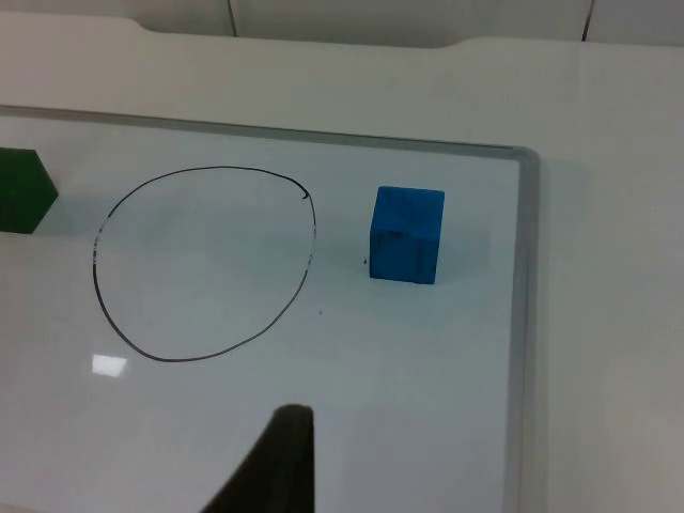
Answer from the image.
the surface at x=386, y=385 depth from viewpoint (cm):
42.4
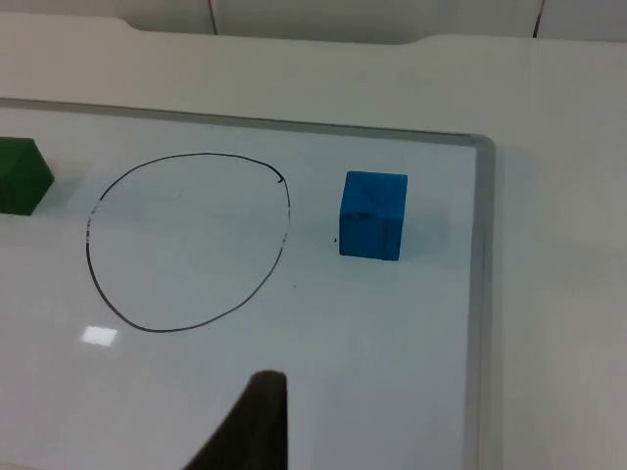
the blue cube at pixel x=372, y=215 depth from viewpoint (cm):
44.1
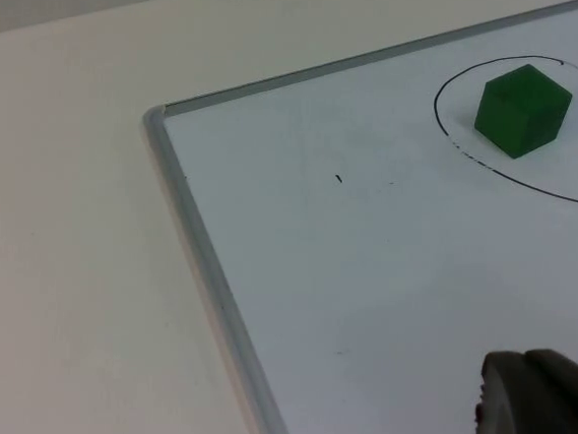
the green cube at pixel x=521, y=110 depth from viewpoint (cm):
50.6
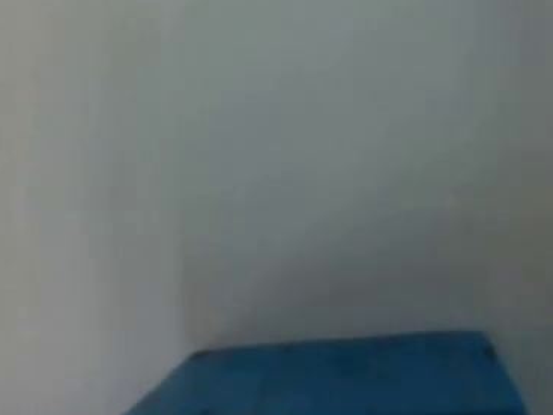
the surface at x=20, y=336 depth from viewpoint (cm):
16.4
